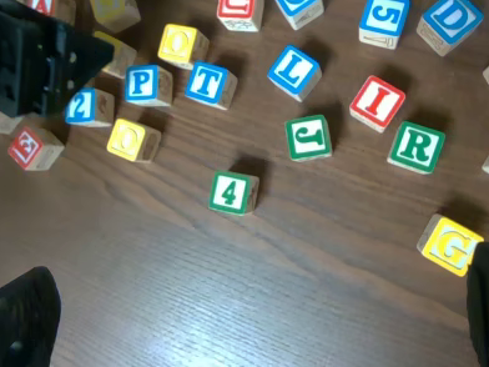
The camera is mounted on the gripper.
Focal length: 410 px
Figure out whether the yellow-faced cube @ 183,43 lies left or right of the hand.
left
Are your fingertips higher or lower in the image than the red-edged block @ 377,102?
lower
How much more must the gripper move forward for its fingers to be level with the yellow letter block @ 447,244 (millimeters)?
147 mm
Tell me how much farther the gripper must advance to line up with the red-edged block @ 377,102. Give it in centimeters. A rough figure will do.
21 cm
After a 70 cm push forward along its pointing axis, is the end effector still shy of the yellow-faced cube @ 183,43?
nope
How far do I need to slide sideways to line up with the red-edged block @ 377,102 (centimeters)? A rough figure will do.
9 cm right
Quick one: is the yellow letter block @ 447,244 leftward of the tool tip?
nope
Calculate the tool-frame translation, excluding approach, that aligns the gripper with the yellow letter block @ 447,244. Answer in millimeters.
131 mm right, 105 mm down
